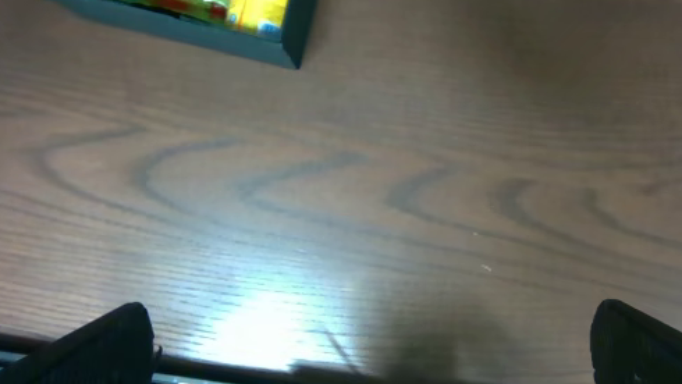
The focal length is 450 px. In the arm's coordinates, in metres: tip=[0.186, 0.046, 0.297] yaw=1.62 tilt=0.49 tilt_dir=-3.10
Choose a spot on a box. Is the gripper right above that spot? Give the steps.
Box: at (252, 48)
Where the gripper would land: (365, 231)
Error right in the image ~ -0.095 m
Error up in the image ~ 0.155 m
Image right, in the arm's axes = (cos(yaw), sin(yaw)) = (cos(1.62), sin(1.62)) = (-0.049, 0.999)
Image up, in the arm's axes = (-sin(yaw), cos(yaw)) = (-0.999, -0.049)
Move = error right * image right + error up * image up = -0.095 * (-0.049, 0.999) + 0.155 * (-0.999, -0.049) = (-0.150, -0.103) m
Target = tip + move = (0.186, 0.046) + (-0.150, -0.103) = (0.036, -0.057) m
Distance to move = sqrt((-0.150)**2 + (-0.103)**2) = 0.182 m
Lined up (within 0.02 m)? 0.182 >= 0.02, so no
